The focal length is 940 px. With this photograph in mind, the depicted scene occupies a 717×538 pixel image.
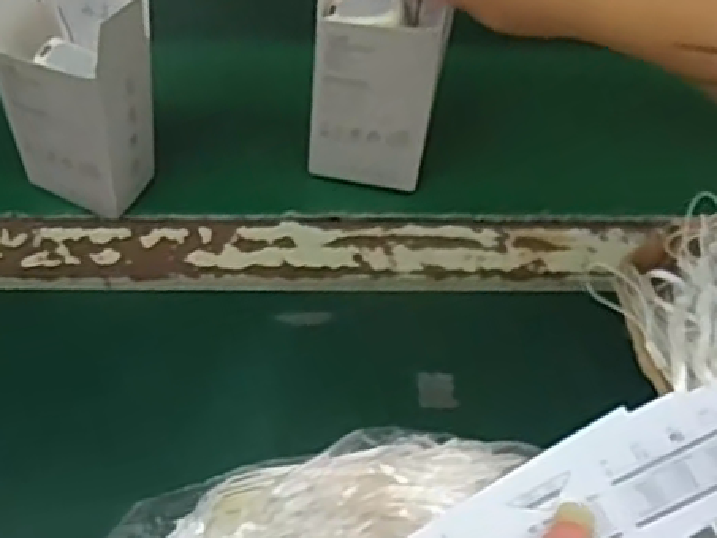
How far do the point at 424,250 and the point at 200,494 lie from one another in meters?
0.19

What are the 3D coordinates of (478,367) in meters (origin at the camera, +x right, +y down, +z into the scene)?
(0.058, 0.049, 0.469)

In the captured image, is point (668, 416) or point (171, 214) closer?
point (668, 416)

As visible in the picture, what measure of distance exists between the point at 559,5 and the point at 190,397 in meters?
0.24

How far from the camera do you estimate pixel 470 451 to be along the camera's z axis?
16.18 inches

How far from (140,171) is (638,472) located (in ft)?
1.02

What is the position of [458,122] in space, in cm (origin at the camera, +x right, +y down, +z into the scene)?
(5.7, -8.6, 56.8)

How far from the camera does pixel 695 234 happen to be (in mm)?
463

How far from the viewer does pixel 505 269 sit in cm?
50.5

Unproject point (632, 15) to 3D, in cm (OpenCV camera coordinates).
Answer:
(9.6, -9.0, 35.0)

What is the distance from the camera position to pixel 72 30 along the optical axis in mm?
450

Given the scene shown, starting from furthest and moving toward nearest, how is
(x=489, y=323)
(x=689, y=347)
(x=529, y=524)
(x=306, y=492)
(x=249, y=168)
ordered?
1. (x=249, y=168)
2. (x=489, y=323)
3. (x=689, y=347)
4. (x=306, y=492)
5. (x=529, y=524)

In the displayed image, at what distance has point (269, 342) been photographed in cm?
46.9

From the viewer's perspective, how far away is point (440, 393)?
0.46 meters

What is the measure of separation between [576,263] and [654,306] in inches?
2.39

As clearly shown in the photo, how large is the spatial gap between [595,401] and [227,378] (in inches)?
6.93

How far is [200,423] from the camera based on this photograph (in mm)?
450

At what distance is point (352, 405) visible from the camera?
1.482 ft

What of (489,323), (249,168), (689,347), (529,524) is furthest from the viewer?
(249,168)

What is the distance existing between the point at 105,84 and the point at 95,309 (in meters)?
0.11

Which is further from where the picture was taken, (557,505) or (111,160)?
(111,160)

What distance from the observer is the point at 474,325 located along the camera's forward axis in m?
0.48

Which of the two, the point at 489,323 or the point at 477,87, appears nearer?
the point at 489,323
